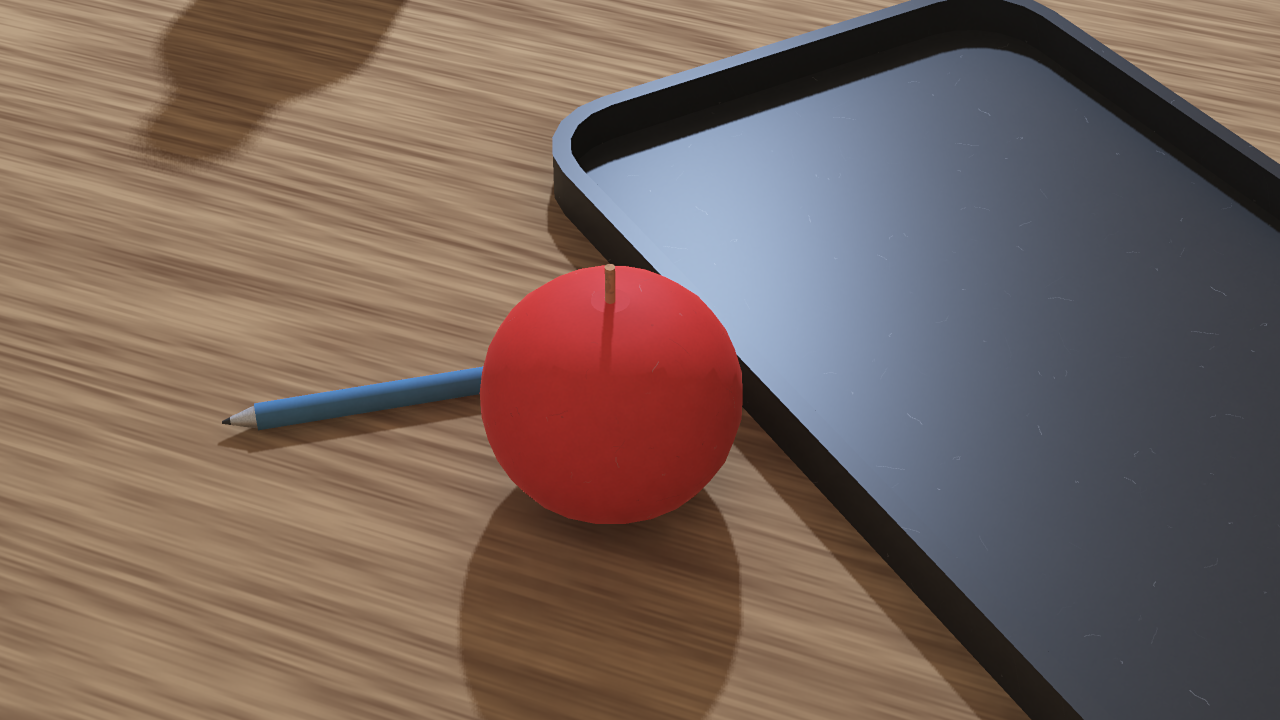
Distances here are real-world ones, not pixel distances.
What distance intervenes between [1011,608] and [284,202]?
0.865 feet

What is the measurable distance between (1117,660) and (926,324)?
0.417 feet

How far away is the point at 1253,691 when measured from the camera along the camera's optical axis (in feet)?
1.396

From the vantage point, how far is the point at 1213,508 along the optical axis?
47.0 centimetres

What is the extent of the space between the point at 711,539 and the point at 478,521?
0.060 meters

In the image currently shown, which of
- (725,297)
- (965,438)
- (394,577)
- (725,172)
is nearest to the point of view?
(394,577)

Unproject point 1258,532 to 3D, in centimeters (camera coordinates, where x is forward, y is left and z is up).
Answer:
(46.4, -15.6, -4.3)

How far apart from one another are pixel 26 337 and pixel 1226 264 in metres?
0.351

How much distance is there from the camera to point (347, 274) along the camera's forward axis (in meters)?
0.549

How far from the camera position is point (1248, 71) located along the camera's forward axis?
63.4cm

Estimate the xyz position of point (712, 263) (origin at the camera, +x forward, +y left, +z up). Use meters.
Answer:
(0.548, -0.022, 0.029)

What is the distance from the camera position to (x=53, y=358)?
0.520 meters

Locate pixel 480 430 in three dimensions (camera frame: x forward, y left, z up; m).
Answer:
(0.497, 0.043, -0.019)

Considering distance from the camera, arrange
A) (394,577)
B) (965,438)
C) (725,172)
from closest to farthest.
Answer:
(394,577)
(965,438)
(725,172)

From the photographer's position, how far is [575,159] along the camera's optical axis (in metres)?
0.585

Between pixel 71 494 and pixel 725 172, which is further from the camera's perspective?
pixel 725 172

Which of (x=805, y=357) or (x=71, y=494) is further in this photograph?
(x=805, y=357)

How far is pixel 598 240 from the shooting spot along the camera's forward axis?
1.819ft

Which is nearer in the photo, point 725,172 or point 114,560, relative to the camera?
point 114,560

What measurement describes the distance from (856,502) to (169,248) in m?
0.229

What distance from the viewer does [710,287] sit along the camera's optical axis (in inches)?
21.22

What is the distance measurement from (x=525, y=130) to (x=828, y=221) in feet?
0.360

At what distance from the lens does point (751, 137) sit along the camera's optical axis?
59.8 centimetres
